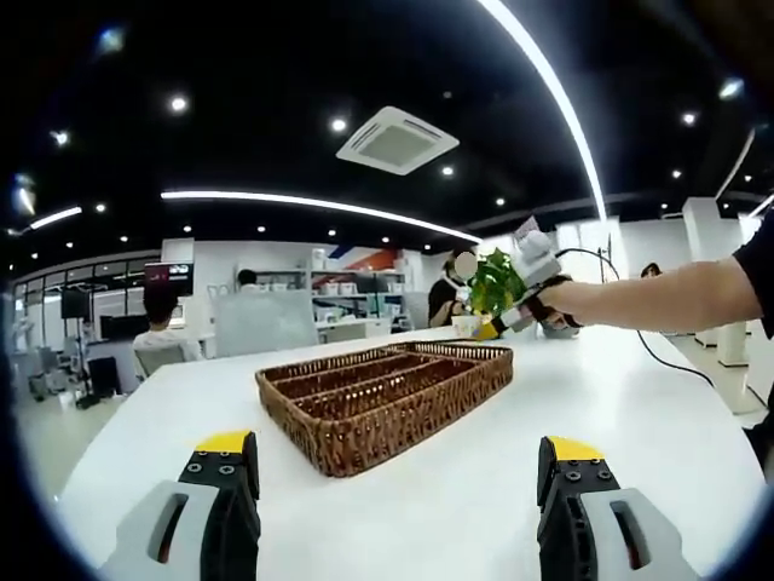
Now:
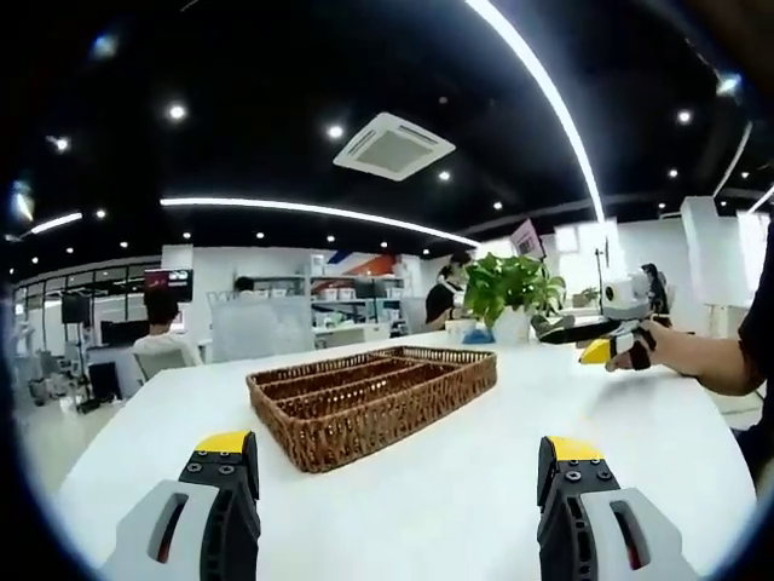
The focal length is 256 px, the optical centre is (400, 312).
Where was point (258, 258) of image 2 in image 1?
[259, 252]
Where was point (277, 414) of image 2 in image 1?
[297, 414]
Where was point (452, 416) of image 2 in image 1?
[474, 413]
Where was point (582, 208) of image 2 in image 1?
[584, 206]
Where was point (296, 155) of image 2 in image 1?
[299, 149]
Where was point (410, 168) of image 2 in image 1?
[414, 163]
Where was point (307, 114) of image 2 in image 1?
[310, 107]
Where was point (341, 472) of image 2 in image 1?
[367, 475]
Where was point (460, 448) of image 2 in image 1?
[489, 445]
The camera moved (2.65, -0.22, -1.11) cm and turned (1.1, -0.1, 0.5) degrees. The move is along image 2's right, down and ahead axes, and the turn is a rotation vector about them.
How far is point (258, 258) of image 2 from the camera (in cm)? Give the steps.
Same point in image 1: (259, 252)
Lens distortion: too large to triangulate
Depth ~ 376.8 cm
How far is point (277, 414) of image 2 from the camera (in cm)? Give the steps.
Same point in image 1: (297, 414)
Lens distortion: too large to triangulate
Depth ~ 20.2 cm
